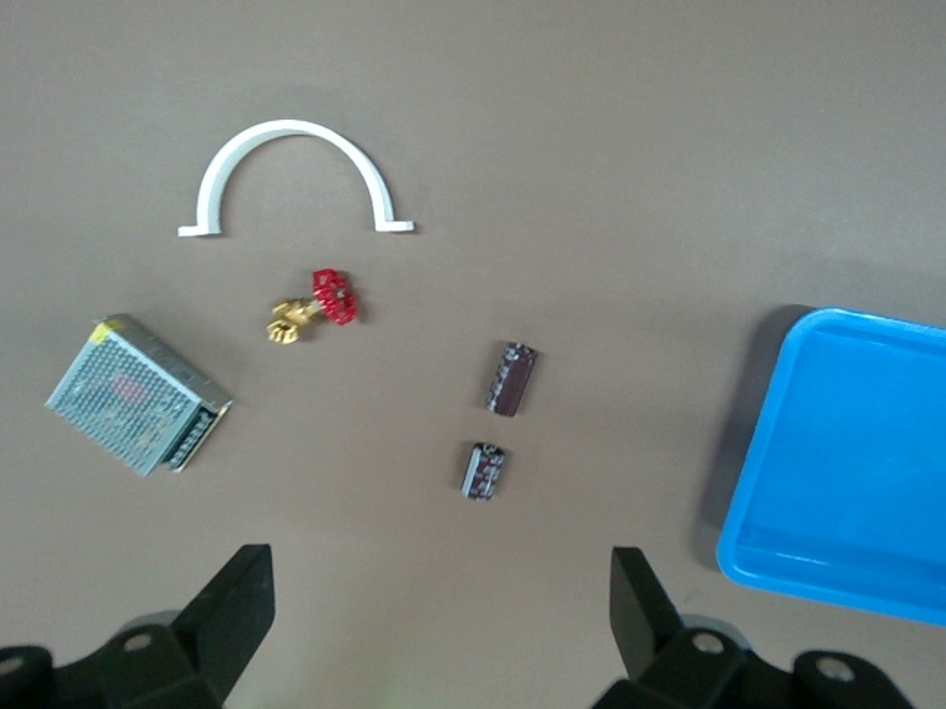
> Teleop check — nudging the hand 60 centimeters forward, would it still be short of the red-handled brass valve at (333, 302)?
No.
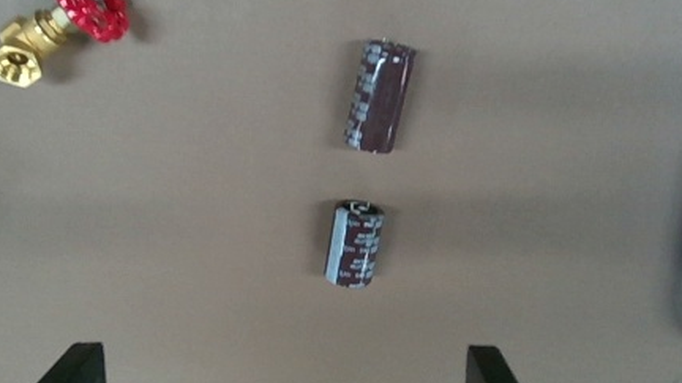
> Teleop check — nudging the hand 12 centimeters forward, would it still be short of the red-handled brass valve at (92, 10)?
Yes.
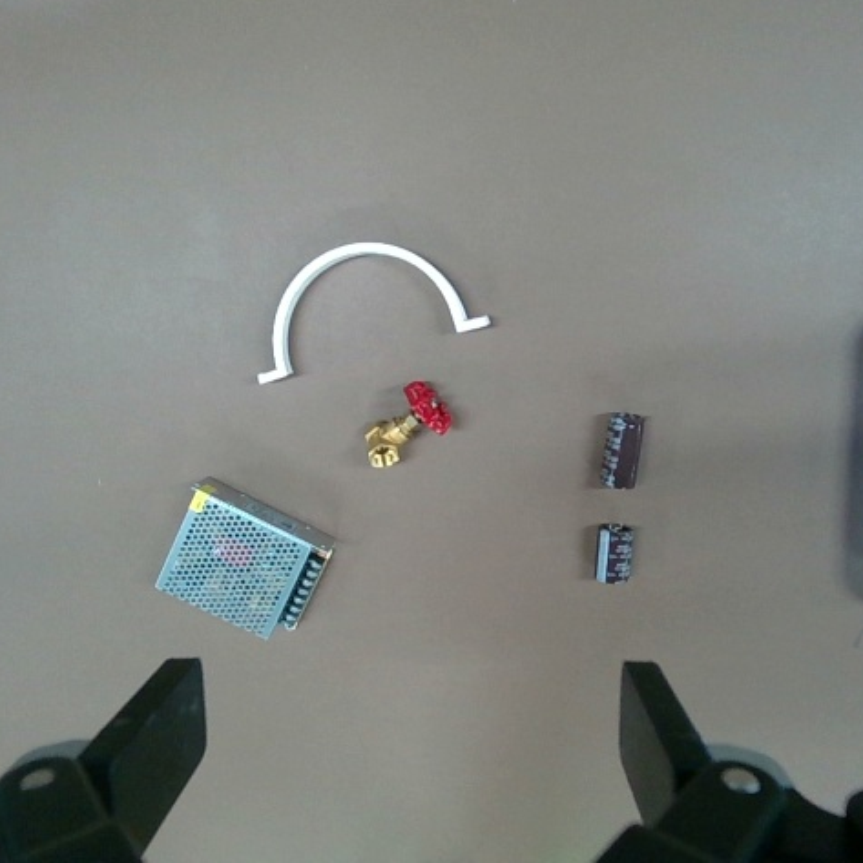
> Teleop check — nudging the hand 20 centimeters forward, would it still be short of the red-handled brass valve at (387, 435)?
Yes.
